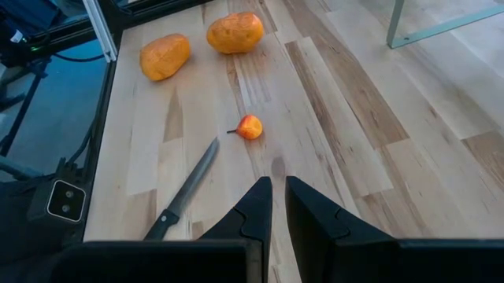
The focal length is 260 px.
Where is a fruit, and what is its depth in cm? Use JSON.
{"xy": [165, 54], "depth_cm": 41.1}
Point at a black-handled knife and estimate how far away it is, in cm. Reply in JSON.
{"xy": [168, 217], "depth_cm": 28.7}
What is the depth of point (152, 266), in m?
0.035
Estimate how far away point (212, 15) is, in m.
0.526
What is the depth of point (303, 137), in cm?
31.9
